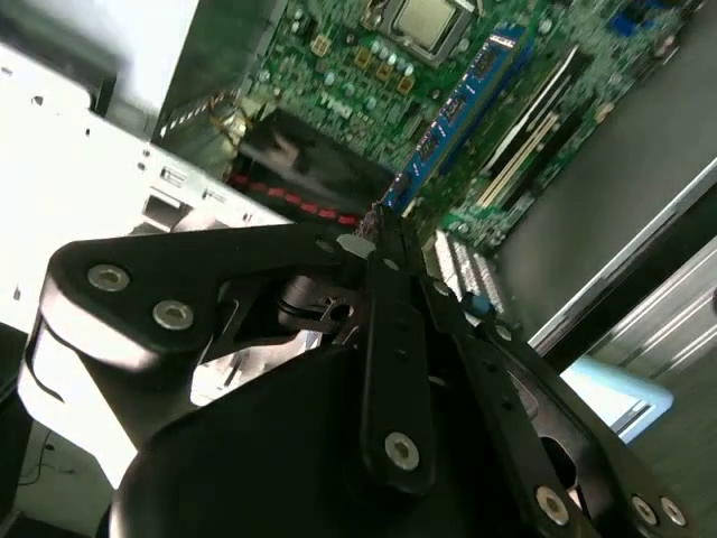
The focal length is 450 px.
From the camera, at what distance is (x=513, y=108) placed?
0.931ft

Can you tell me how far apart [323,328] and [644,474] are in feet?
0.26

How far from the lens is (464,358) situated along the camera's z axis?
0.10 metres

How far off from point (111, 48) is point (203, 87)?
0.06 meters

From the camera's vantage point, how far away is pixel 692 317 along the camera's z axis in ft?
1.43

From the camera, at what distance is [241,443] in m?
0.06

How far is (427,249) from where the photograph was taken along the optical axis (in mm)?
322

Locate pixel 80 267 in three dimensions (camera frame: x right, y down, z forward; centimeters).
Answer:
(-4.6, 0.0, 7.4)

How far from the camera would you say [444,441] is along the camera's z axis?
82mm

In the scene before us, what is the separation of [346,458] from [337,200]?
175 millimetres

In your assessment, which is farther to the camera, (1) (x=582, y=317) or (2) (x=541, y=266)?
(2) (x=541, y=266)

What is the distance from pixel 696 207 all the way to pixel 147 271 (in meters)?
0.24

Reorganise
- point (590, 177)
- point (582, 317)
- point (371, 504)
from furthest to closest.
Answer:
point (590, 177) > point (582, 317) > point (371, 504)

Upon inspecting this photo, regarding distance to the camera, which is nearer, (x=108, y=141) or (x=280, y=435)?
(x=280, y=435)

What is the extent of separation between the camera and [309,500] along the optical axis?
6.1cm

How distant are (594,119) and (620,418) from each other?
340 mm

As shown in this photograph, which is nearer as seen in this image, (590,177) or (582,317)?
(582,317)

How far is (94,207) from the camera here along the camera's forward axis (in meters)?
0.41

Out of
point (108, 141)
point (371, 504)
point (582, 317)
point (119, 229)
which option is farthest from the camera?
point (119, 229)

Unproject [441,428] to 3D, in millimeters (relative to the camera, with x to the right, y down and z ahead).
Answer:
(16, 31, 85)

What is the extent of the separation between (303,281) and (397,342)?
32 millimetres

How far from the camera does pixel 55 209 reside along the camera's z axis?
0.41 metres

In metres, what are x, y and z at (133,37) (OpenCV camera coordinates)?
(-0.101, -0.103, 0.198)
